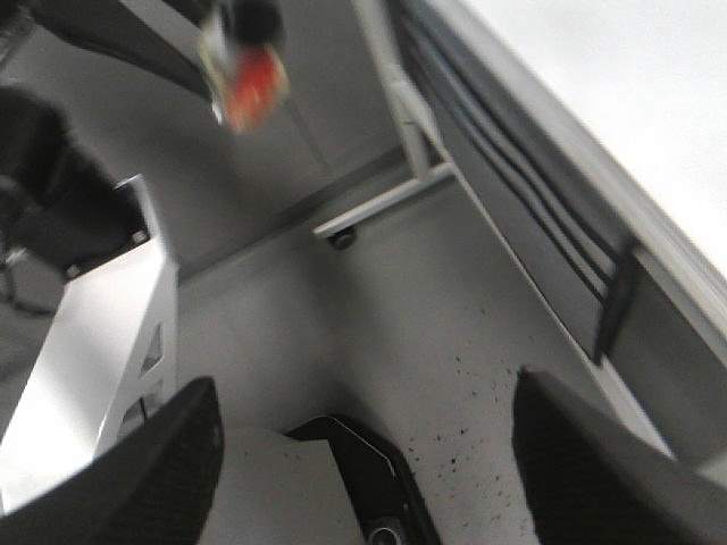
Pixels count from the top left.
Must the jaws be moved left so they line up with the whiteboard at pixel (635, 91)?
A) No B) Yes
A) No
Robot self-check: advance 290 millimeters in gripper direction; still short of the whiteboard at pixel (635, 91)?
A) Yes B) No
B) No
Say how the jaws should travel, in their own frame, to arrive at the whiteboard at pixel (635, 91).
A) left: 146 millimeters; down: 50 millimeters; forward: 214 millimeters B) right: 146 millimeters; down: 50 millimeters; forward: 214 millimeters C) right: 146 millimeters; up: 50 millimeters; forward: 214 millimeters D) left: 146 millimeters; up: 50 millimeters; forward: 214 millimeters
C) right: 146 millimeters; up: 50 millimeters; forward: 214 millimeters
